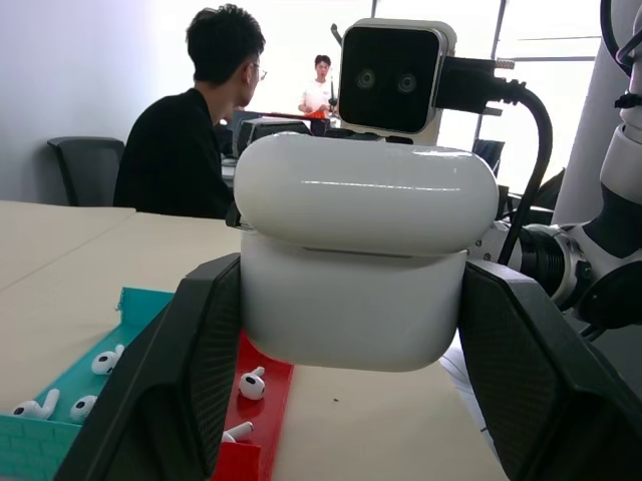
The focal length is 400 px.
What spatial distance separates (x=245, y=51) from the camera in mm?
912

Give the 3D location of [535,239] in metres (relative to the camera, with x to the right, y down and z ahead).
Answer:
(0.146, -0.001, 0.267)

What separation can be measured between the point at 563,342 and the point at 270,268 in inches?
2.16

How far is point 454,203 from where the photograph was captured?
0.074 meters

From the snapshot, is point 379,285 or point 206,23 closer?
point 379,285

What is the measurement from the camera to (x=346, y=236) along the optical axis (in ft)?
0.250

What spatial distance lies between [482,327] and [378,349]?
0.022 meters

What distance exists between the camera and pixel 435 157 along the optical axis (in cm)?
7.9

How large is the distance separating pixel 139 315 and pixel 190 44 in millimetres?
778

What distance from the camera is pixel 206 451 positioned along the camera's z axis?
68 millimetres

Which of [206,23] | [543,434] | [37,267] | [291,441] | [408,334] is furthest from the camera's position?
[206,23]

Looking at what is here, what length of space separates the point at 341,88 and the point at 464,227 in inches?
4.45

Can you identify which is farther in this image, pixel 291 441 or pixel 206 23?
pixel 206 23

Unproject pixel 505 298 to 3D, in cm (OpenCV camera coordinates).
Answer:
(3.5, 1.1, 7.4)

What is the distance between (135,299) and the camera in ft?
1.160

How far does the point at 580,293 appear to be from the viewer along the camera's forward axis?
26.6cm

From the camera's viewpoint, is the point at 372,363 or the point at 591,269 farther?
the point at 591,269

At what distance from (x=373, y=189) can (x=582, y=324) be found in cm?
33.7

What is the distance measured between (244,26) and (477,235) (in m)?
0.981

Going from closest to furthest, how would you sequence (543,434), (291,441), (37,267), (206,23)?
(543,434)
(291,441)
(37,267)
(206,23)

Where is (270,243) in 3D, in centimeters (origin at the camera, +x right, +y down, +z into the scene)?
(-1.0, 0.0, 8.4)

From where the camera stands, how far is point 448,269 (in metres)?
0.085

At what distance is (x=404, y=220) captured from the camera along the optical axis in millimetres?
74
